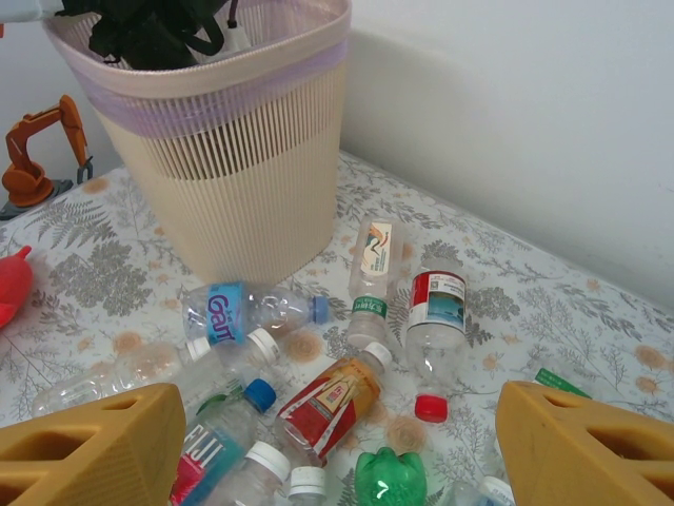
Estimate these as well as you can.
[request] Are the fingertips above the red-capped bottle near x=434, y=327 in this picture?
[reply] No.
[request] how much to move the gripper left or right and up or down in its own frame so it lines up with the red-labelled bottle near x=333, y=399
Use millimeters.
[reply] 5mm left, 217mm down.
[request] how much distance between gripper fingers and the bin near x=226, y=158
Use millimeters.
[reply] 314mm.
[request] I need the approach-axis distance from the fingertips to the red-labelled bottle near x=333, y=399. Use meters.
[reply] 0.213m.
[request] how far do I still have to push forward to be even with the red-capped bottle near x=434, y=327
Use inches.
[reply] 11.1in.
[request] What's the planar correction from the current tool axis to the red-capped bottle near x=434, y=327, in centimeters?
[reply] 9.9cm right, 18.7cm down.
